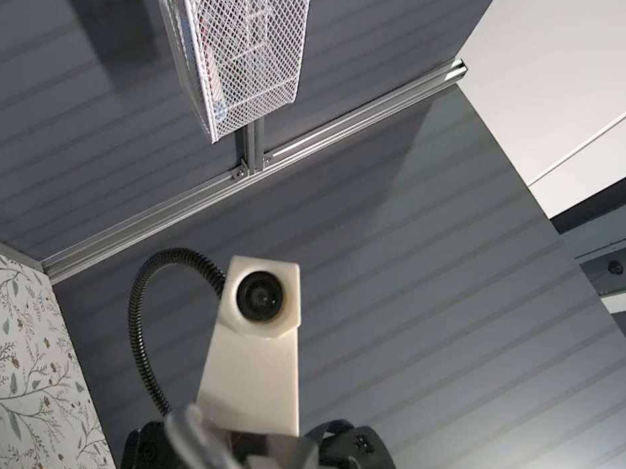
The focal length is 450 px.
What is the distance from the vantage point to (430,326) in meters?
0.894

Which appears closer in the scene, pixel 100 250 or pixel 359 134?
pixel 100 250

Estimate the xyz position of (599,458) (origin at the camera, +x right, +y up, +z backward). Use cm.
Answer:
(49.1, -37.1, -86.5)

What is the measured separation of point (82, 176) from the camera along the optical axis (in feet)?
2.141

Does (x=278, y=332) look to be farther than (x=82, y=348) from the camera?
No

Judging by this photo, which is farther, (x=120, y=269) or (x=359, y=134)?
(x=359, y=134)

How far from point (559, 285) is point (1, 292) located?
38.19 inches

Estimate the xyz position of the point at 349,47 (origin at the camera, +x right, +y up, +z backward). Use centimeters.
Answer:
(5.0, 27.7, -74.9)

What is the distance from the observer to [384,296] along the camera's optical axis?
90.0 cm

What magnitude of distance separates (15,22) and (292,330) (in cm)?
40.5

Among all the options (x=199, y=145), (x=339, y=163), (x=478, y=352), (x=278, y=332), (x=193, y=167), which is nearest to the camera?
(x=278, y=332)

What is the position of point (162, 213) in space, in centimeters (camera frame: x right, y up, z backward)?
(-30.8, 3.8, -87.4)

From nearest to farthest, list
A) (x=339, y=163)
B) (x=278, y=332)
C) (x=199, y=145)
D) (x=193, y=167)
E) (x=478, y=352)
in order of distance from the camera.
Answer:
1. (x=278, y=332)
2. (x=199, y=145)
3. (x=193, y=167)
4. (x=478, y=352)
5. (x=339, y=163)

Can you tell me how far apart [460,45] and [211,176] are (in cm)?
55.0

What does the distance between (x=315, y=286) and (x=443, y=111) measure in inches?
17.58

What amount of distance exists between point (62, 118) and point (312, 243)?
51.3cm

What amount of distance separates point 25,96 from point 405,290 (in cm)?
70.5

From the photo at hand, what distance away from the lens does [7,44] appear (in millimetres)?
408

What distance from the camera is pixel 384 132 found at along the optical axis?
38.99 inches

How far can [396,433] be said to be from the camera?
0.838m

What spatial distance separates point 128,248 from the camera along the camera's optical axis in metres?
0.865

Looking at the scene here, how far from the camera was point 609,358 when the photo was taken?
0.911 metres

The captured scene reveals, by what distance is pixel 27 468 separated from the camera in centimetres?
46.4
